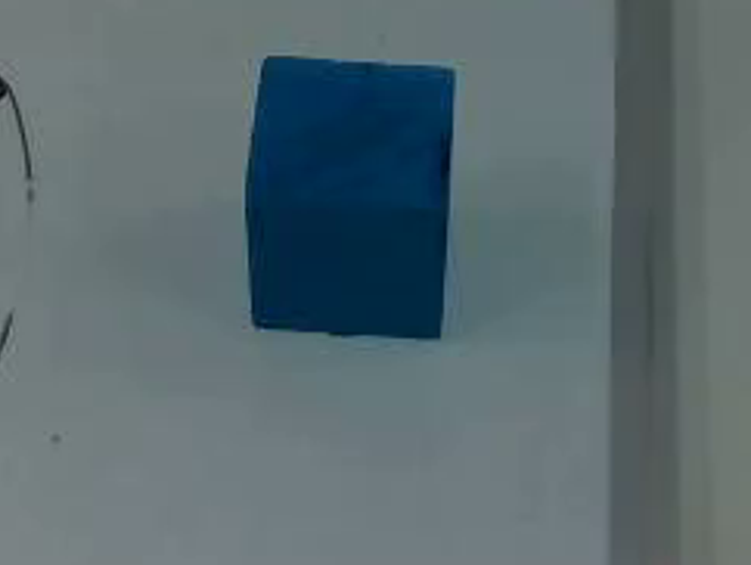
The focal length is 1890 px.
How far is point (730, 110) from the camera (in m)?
0.54
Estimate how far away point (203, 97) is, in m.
0.54
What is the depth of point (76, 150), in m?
0.52
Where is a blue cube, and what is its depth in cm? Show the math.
Position in the image: (352, 200)
Edges: (341, 332), (354, 62)
Size in pixels = sqrt((354 - 341)^2 + (332 - 62)^2) = 270 px
Physical size: about 6.8 cm
Distance from the camera = focal length * physical size / size in pixels = 1890 * 6.8 / 270 = 47.6 cm
